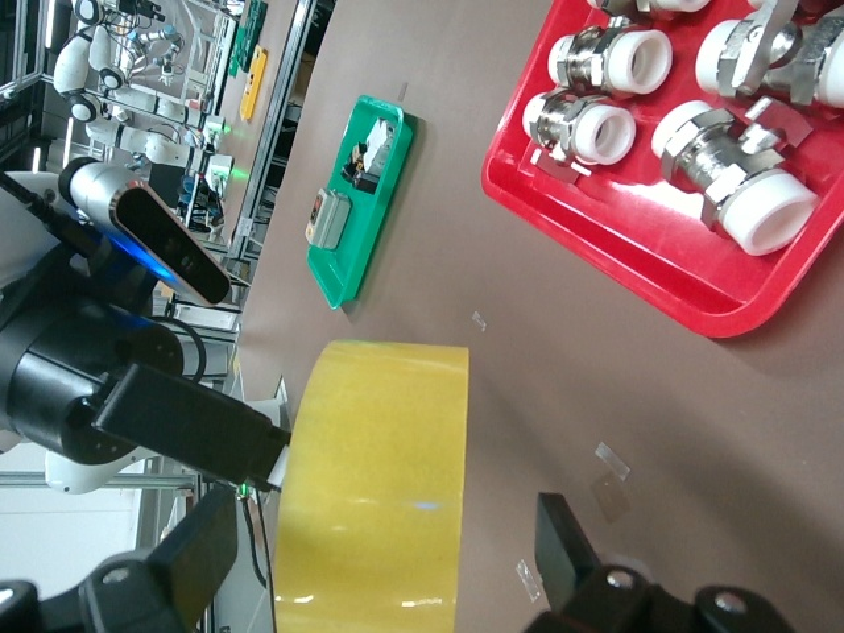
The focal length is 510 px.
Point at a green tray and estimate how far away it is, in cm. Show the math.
Position in the image: (344, 271)
Opposite edges: (325, 296), (389, 103)
Size in the image = √((389 - 325)² + (296 - 103)²) = 203 px
Real size ≈ 33.3 cm
Distance = focal length · real size / size in the image = 510 · 33.3 / 203 = 83.7 cm
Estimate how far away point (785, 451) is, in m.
0.272
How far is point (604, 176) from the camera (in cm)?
41.7
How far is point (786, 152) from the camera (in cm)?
28.5
